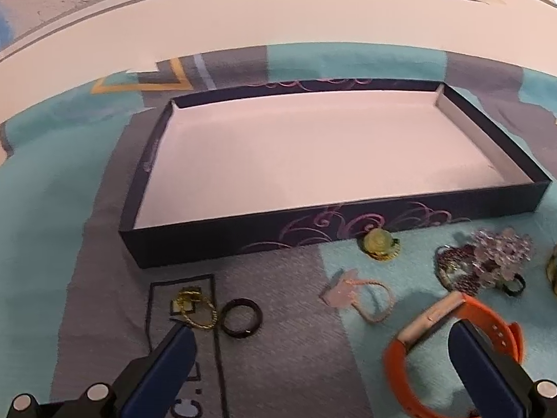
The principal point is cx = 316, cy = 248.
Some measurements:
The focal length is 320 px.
**From the gripper camera's point of view, where exactly is the green pendant? Please answer with x, y, z in cm using the axes x right, y down, z forward.**
(3.4, 0.5, 17.9)

